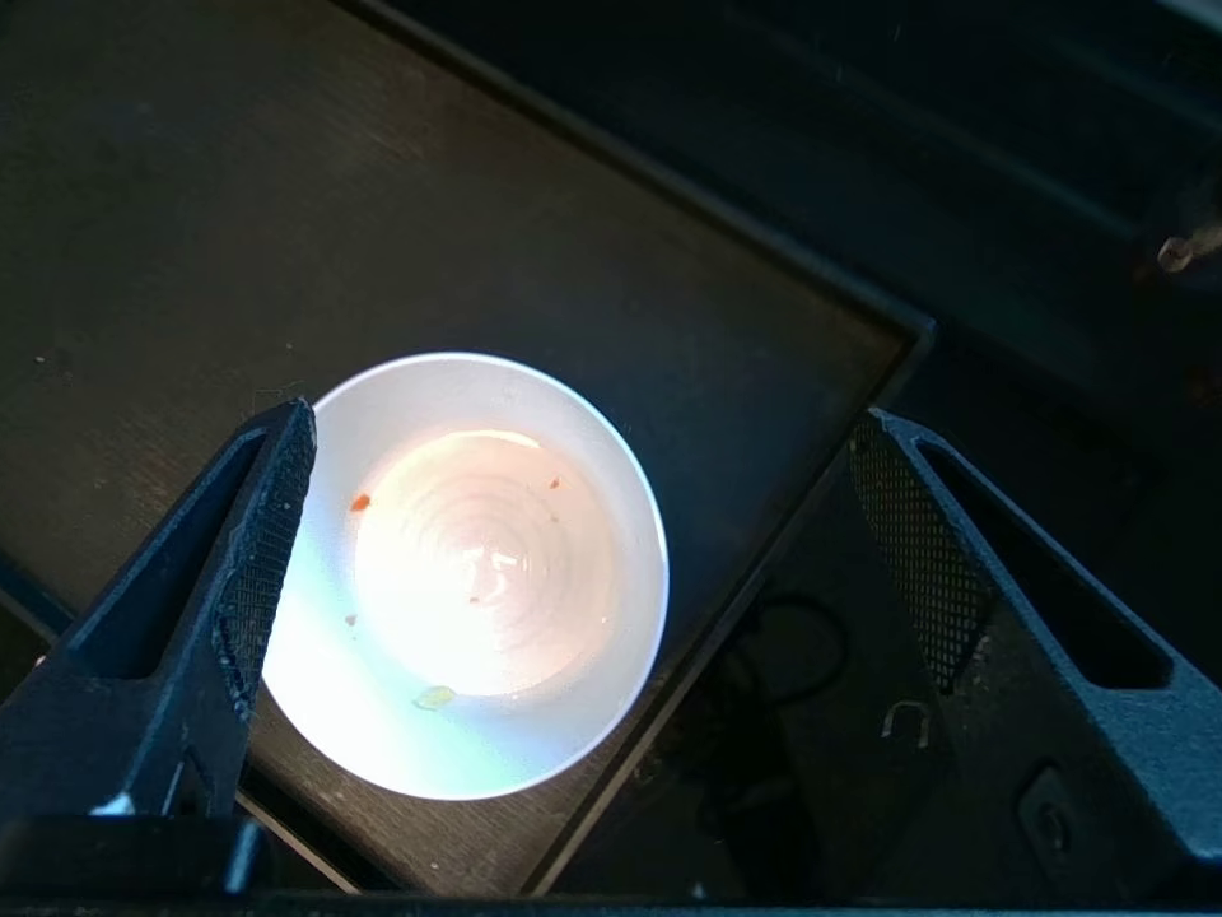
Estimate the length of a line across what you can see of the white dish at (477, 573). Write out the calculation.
Actual span ≈ 12.3 cm
Opposite edges: (434, 798), (519, 364)
Span in the image = √((519 − 434)² + (798 − 364)²) = 442 px
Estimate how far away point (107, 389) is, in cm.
30.2
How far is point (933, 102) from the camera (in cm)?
26.2
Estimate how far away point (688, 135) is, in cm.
27.4
